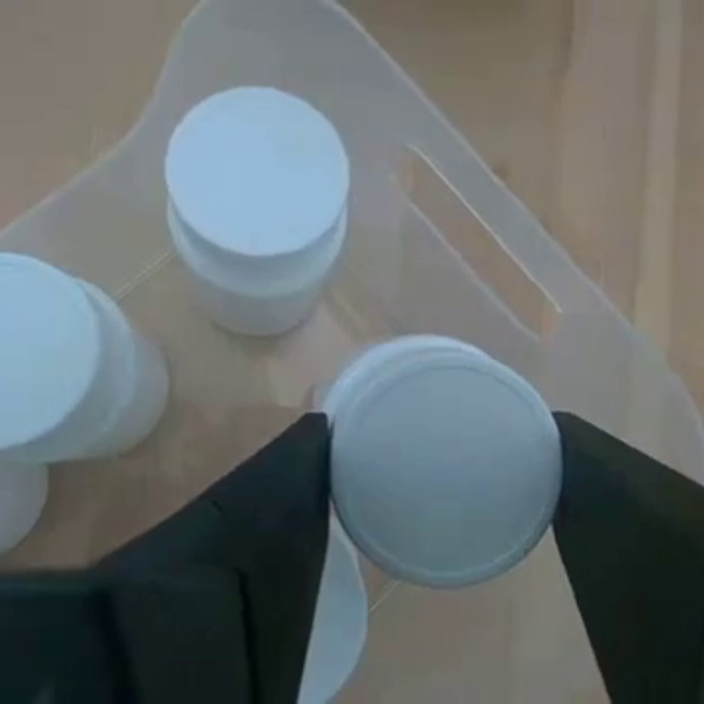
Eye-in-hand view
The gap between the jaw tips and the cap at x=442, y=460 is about 0.6 in.
